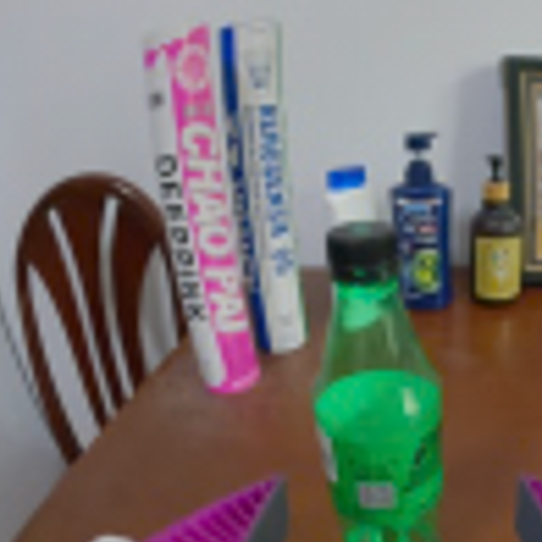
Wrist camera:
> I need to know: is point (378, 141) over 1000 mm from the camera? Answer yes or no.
no
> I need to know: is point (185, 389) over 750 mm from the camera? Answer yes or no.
no
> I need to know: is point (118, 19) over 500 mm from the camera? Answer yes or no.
yes
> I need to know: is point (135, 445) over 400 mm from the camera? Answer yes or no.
yes
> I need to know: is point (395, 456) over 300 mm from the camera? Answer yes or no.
no
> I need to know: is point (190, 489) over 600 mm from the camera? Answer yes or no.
no
